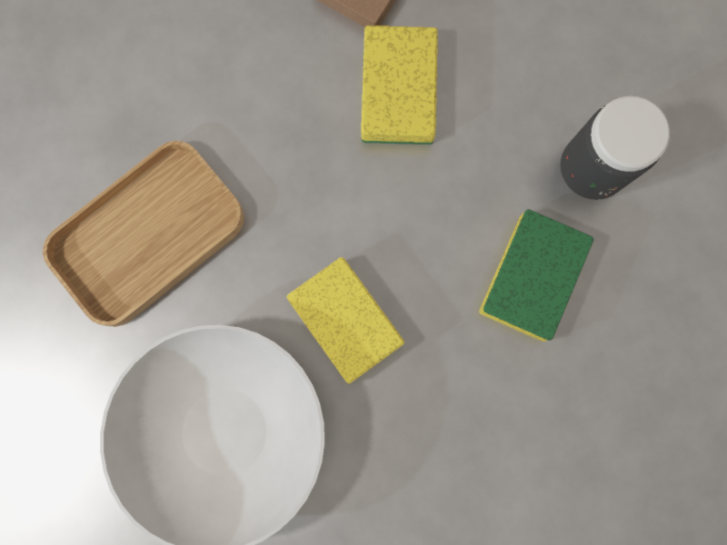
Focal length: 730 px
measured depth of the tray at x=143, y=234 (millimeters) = 683
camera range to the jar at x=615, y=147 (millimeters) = 584
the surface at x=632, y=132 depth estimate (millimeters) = 586
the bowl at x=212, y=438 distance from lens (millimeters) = 657
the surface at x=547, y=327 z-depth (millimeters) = 644
